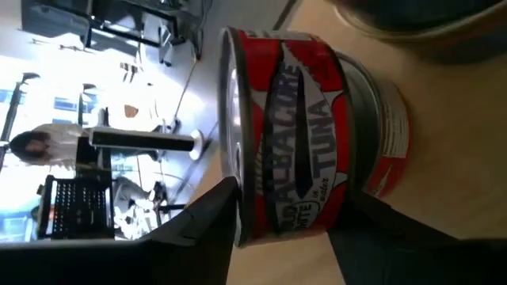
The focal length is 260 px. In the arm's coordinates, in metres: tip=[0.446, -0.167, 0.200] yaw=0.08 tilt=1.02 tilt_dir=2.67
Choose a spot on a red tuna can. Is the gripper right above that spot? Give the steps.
Red tuna can: at (293, 135)
Going straight down, the gripper lands at: (371, 182)
Gap right in the picture ≈ 0.032 m, after correcting for the viewing angle (in raw pixels, the point is left of the landing spot)
Gap up in the picture ≈ 0.018 m
Picture right, in the arm's axes = (cos(yaw), sin(yaw)) = (cos(0.08), sin(0.08)) = (0.997, 0.080)
Picture up, in the arm's axes = (-sin(yaw), cos(yaw)) = (-0.080, 0.997)
Move = gap right × picture right + gap up × picture up = 0.032 × (0.997, 0.080) + 0.018 × (-0.080, 0.997) = (0.030, 0.021) m
Goal = tip + move = (0.446, -0.167) + (0.030, 0.021) = (0.476, -0.146) m
Length of the move = √(0.030² + 0.021²) = 0.037 m
Lined up (within 0.02 m)? 0.037 ≥ 0.02, so no
